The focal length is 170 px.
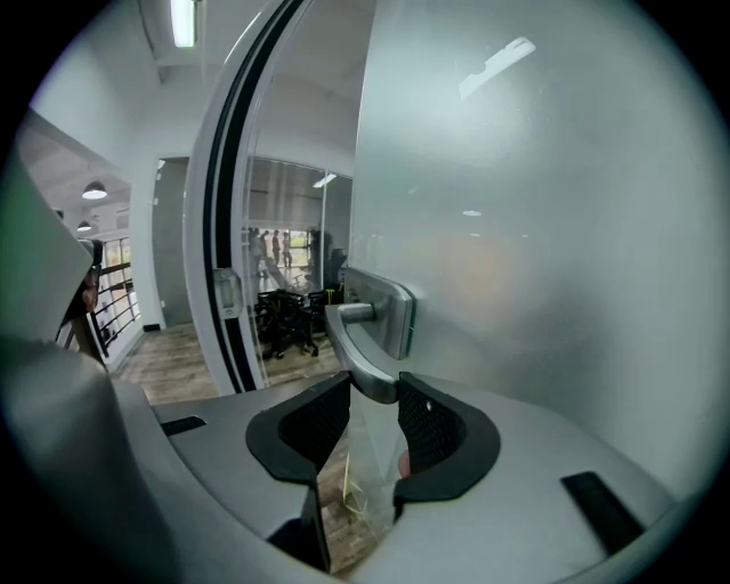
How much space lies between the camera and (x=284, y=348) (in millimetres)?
1630

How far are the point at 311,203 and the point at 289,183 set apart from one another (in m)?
0.460

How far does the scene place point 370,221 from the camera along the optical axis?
0.217 m

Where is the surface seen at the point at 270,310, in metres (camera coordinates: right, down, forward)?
(-1.134, 0.245, 1.829)

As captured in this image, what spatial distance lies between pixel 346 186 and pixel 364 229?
301.6 centimetres

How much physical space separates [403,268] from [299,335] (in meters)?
1.793

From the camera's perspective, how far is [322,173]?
7.924ft

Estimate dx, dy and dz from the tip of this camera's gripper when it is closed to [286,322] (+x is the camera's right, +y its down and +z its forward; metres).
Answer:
(-0.850, 0.288, 1.576)

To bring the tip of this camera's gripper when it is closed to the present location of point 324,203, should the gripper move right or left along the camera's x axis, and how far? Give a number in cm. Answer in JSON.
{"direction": "left", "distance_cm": 70.6}

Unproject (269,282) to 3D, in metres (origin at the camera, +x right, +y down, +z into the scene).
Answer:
(-1.406, -0.105, 2.244)

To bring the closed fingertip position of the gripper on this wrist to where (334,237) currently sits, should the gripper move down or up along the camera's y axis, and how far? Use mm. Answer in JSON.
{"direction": "up", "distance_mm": 925}

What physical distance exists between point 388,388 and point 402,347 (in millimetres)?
64

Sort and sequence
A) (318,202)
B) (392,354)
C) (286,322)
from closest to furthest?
(392,354), (286,322), (318,202)

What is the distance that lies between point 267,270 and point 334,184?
1762 millimetres

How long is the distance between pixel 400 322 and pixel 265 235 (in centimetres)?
257.1

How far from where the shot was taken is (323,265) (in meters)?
2.759

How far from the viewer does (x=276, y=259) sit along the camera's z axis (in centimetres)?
227.7

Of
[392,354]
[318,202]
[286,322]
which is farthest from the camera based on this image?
[318,202]

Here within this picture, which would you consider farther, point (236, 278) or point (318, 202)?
point (318, 202)

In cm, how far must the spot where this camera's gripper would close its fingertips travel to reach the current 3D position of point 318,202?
290.2

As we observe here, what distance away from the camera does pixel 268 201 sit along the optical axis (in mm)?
2044

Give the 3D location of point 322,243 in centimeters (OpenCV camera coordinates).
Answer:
(-75.2, -74.5, 267.2)

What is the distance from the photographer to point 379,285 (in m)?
0.171

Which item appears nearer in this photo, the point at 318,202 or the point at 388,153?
the point at 388,153

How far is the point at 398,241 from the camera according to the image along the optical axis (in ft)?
0.543

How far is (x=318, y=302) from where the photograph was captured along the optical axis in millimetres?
2170

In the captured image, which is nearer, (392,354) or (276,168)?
(392,354)
